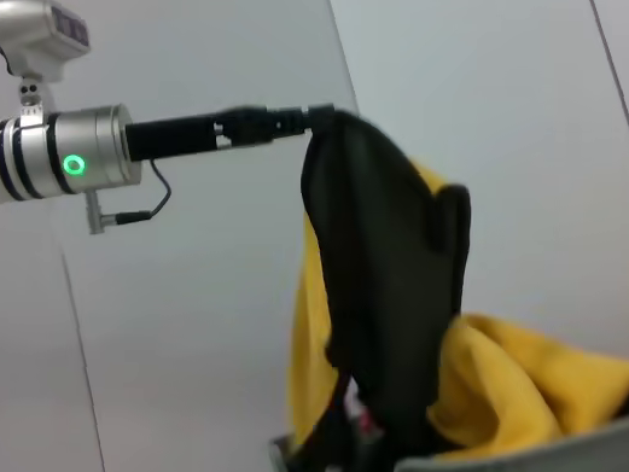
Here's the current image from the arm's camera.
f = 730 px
Q1. Need to know if the yellow cloth near [518, 388] is further from the camera than pixel [126, 418].
A: No B: Yes
A1. A

Q2. Camera-to-pixel [254, 238] range?
A: 845 mm B: 467 mm C: 258 mm D: 1531 mm
A2. A

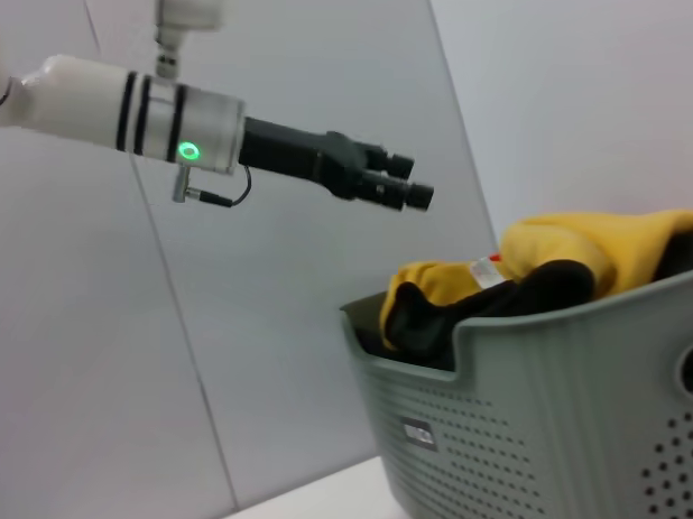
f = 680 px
Q3. Need to know if the yellow cloth near [591, 240] is further from the camera than pixel [24, 169].
A: Yes B: No
A3. B

Q4. Camera-to-pixel [286, 388] range?
A: 1333 mm B: 755 mm C: 2351 mm D: 4149 mm
A4. B

